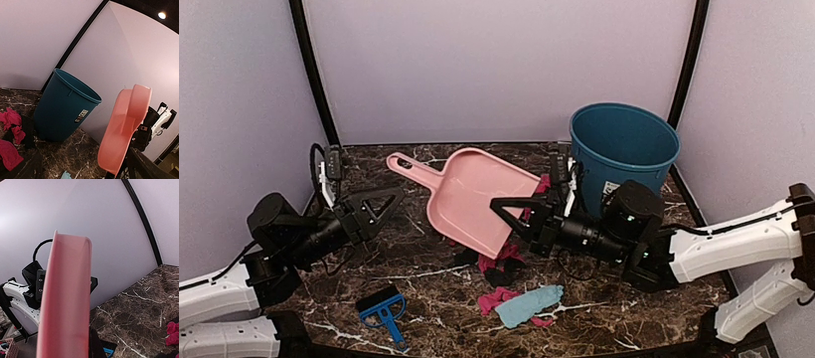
### Now find how far pixel (32, 96) is from pixel (0, 111).
[A] 0.539 m
[B] 0.327 m
[B] 0.327 m

### Now find how far the dustpan at (126, 127) is from pixel (34, 100).
[A] 1.434 m
[B] 0.727 m
[C] 0.369 m
[B] 0.727 m

### Now find how far pixel (91, 64) is from pixel (67, 145).
[A] 0.578 m
[B] 1.235 m
[A] 0.578 m

### Now find how far pixel (51, 98) is from pixel (101, 40).
[A] 0.416 m
[B] 0.630 m
[B] 0.630 m

### Range to pixel (0, 111)?
[A] 0.454 m
[B] 0.247 m
[C] 0.134 m
[A] 0.454 m

